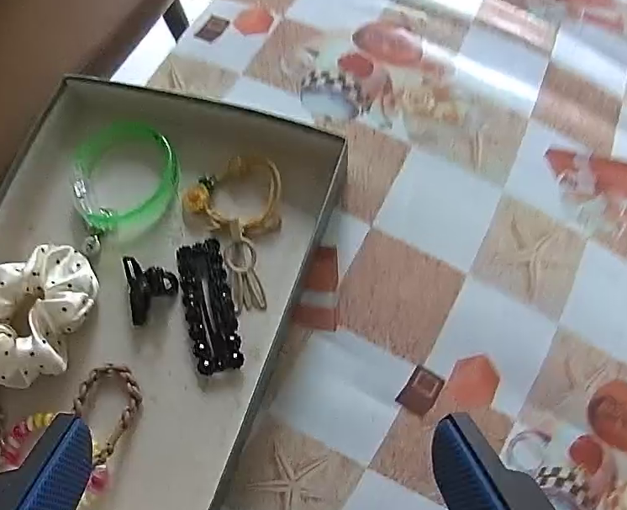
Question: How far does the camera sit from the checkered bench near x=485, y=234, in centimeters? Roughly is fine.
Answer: 31 cm

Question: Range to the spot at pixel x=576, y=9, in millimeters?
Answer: 365 mm

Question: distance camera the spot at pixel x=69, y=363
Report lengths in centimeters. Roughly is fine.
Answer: 29 cm

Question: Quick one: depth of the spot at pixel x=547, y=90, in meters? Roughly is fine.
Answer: 0.35 m

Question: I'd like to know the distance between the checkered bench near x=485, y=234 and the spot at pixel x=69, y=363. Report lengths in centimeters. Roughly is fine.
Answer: 27 cm

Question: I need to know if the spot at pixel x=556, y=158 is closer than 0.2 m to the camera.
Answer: no

